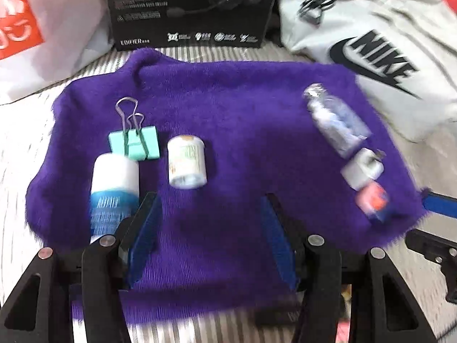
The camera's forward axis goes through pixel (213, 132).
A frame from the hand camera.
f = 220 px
Can you work out the 3D position of the teal binder clip relative to the camera? Please use x right, y up, z backward and give the numbers in centimetres.
[-6.5, 0.0, -17.6]
how far is the blue lid from the camera along each axis (x right, y up, z backward)? give three numbers in centimetres.
[15.8, -6.9, -15.2]
camera frame is x right, y up, z backward. where is the white-and-blue bottle, in centimetres?
[-6.4, -3.3, -13.4]
